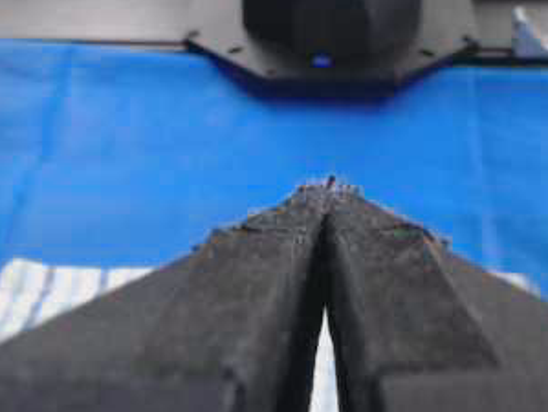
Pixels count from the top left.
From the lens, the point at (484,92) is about 29 inches away.
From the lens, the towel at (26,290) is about 5 inches away.
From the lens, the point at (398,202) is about 25 inches away.
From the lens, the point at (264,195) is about 25 inches away.
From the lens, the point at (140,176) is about 26 inches away.
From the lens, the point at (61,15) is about 34 inches away.
